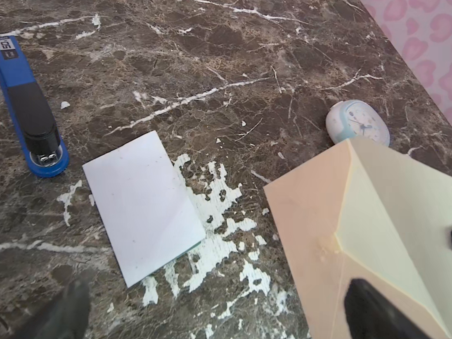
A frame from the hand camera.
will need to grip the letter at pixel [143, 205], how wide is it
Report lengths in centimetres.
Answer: Approx. 8.8 centimetres
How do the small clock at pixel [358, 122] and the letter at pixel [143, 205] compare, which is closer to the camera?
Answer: The letter
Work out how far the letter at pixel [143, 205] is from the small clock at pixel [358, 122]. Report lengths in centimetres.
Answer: Approx. 35.1 centimetres
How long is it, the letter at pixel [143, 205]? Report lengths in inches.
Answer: Approx. 4.9 inches
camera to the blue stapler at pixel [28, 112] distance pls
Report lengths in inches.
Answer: Approx. 9.7 inches
